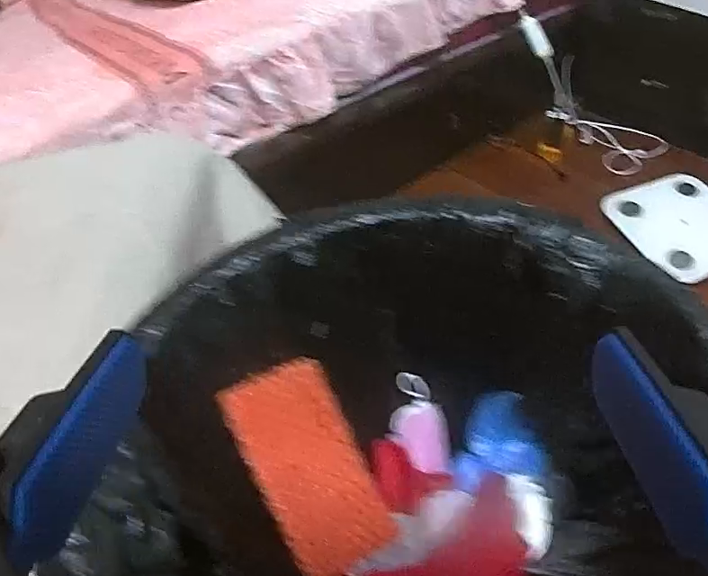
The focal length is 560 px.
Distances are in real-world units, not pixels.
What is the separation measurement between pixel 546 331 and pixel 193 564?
0.785 feet

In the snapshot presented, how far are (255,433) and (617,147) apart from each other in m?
1.25

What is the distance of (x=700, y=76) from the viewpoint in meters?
1.05

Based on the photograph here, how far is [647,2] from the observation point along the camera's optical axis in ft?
3.43

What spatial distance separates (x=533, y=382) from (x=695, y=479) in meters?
0.29

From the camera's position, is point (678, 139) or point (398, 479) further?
point (678, 139)

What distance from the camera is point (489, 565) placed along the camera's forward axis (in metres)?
0.30

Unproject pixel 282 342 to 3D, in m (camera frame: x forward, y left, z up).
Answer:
(0.341, 0.044, -0.034)

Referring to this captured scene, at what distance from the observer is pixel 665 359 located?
265mm

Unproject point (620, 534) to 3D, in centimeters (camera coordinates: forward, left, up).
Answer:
(27.2, -15.0, -15.0)

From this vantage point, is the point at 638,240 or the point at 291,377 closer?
the point at 291,377

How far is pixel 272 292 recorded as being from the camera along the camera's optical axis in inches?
12.95

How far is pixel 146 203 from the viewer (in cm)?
42.6

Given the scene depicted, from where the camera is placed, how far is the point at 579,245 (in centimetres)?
29.7

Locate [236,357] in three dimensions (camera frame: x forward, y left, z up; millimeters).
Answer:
(321, 69, -43)

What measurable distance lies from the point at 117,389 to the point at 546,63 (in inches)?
52.87

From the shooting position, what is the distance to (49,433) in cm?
8.0

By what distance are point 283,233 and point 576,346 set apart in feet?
0.62

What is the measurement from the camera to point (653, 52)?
1.11 metres

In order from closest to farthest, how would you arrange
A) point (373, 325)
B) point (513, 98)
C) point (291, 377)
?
point (291, 377)
point (373, 325)
point (513, 98)

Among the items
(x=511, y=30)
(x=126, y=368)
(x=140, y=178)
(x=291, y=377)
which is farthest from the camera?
(x=511, y=30)

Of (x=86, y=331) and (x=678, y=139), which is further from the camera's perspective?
(x=678, y=139)

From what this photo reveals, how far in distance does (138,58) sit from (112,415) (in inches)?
36.19
